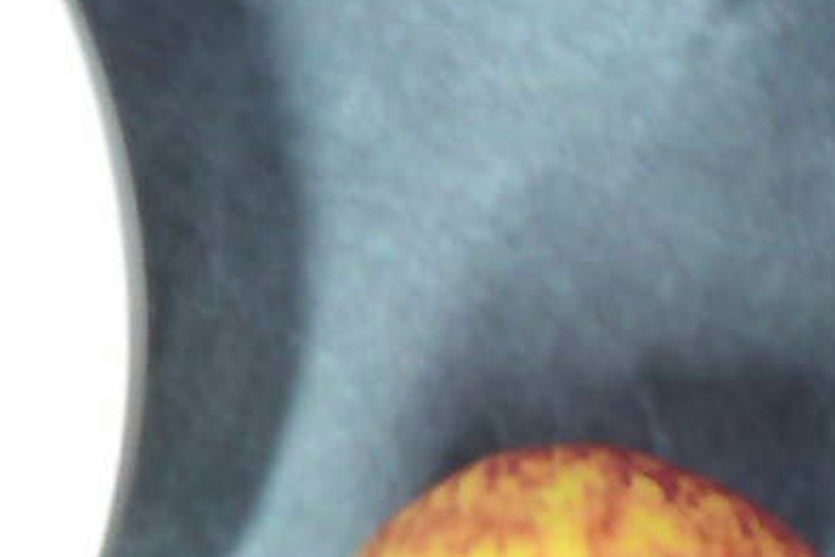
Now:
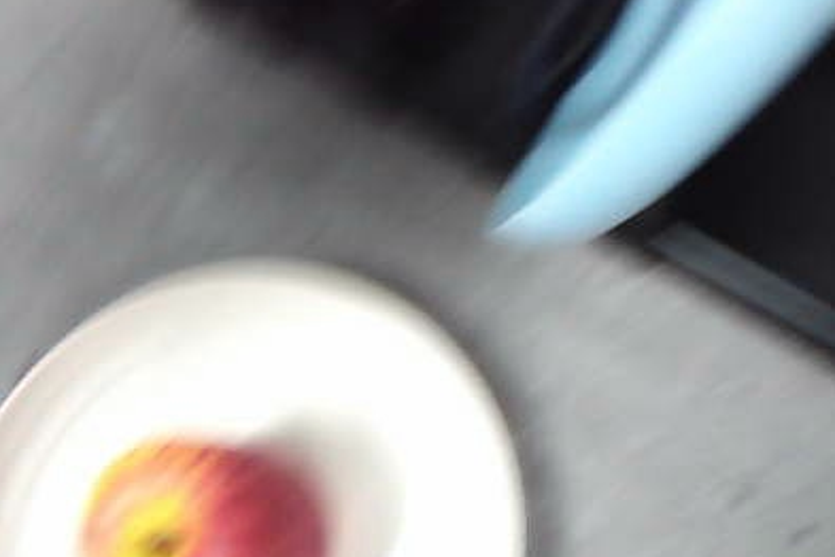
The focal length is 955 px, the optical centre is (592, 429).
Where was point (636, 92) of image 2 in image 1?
out of view
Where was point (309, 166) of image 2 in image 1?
out of view
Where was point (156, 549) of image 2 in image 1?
out of view
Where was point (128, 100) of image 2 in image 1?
out of view
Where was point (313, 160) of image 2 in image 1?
out of view
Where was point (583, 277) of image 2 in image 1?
out of view
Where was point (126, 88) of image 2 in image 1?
out of view
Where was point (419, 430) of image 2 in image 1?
out of view
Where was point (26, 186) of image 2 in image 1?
out of view
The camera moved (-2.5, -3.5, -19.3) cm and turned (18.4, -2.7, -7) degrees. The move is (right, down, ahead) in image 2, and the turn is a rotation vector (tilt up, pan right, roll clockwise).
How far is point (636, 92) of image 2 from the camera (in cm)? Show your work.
Match in image 1: out of view, so can't triangulate
Depth by eye ≈ 20.8 cm
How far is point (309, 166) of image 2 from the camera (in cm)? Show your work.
Match in image 1: out of view, so can't triangulate
Depth by eye ≈ 38.0 cm
